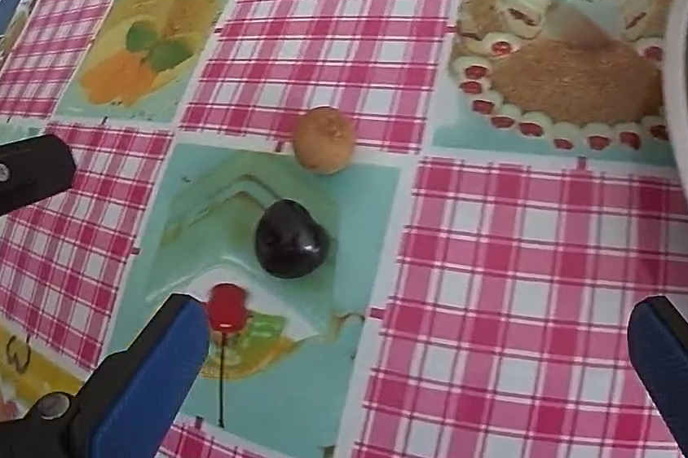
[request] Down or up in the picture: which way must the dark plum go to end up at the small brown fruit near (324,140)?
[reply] up
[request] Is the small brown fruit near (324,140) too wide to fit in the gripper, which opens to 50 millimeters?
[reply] no
